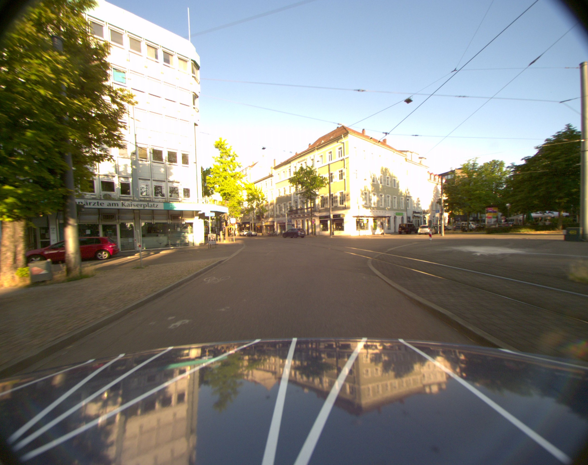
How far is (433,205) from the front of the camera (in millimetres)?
56070

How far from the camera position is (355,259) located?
1095cm

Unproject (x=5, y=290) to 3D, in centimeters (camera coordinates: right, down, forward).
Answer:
(-882, 171, 628)

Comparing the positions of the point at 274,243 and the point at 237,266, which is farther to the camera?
the point at 274,243

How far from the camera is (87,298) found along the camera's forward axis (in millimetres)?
5513

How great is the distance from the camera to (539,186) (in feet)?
76.2

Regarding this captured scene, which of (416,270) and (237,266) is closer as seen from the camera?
(416,270)

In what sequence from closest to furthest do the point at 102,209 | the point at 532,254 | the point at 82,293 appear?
the point at 82,293 < the point at 532,254 < the point at 102,209

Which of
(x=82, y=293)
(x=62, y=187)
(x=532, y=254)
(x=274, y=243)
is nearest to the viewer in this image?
(x=82, y=293)

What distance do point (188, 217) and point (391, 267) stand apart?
1882cm

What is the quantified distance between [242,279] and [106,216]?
53.0ft

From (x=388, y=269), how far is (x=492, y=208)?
36003 millimetres

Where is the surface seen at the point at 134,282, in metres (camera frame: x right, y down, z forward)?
(-5.53, 1.65, 7.10)

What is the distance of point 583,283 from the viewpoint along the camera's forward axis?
4.96 meters

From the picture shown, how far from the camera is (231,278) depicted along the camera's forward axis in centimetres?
726

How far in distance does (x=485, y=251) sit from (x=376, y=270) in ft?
25.9

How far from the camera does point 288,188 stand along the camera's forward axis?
159 feet

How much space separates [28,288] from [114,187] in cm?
1715

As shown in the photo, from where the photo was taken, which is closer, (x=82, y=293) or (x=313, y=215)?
(x=82, y=293)

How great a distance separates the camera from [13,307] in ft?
16.0

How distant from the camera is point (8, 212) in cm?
628

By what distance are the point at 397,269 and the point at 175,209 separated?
1787 centimetres

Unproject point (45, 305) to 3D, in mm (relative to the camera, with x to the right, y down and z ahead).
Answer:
(-6092, 1716, 5035)
